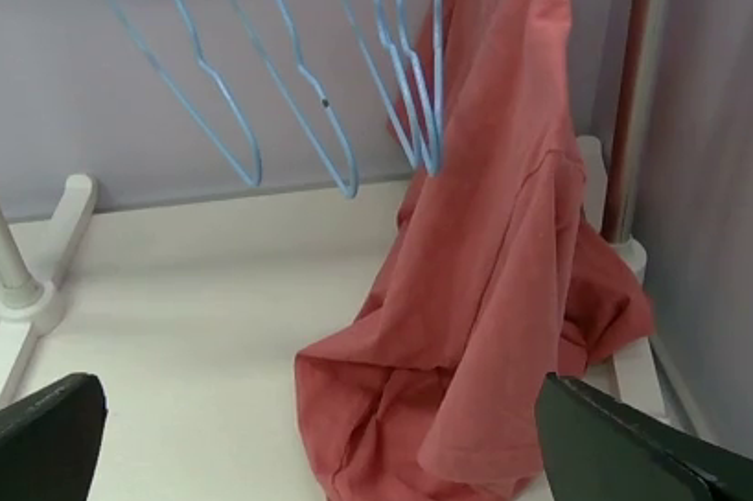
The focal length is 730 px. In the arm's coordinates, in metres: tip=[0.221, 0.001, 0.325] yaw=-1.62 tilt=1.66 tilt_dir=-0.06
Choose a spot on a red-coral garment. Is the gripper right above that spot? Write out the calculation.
Red-coral garment: at (418, 396)
Going straight down, the gripper lands: below the image
Error right in the image ≈ 0.042 m
Error up in the image ≈ 0.237 m
Image right, in the arm's axes = (cos(yaw), sin(yaw)) = (cos(-1.62), sin(-1.62)) = (-0.049, -0.999)
Image up, in the arm's axes = (-sin(yaw), cos(yaw)) = (0.999, -0.049)
Move = error right * image right + error up * image up = 0.042 * (-0.049, -0.999) + 0.237 * (0.999, -0.049) = (0.235, -0.054) m
New position = tip + move = (0.221, 0.001) + (0.235, -0.054) = (0.456, -0.053) m
Length of the move = sqrt(0.235^2 + (-0.054)^2) = 0.241 m
Lined up (within 0.02 m)? 0.241 >= 0.02, so no
